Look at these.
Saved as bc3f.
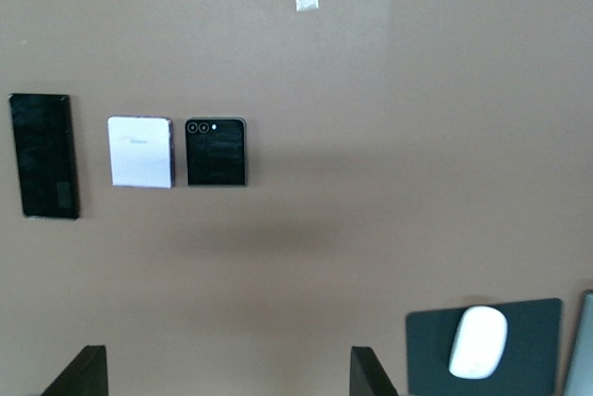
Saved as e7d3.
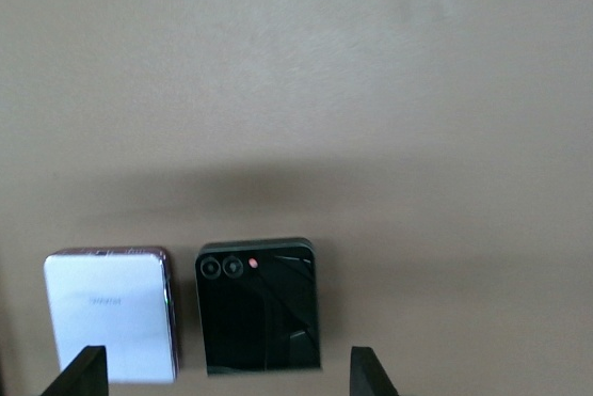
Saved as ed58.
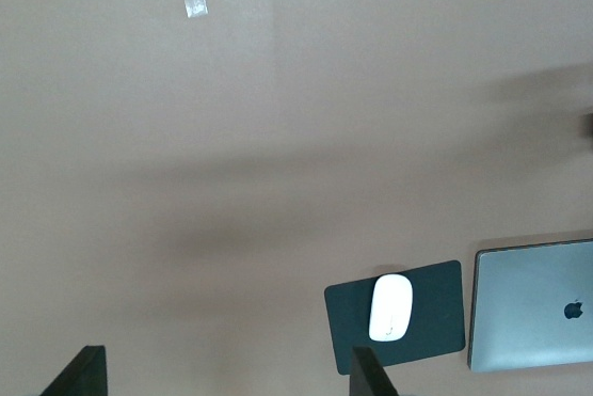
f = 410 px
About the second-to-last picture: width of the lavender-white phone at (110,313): 7.6cm
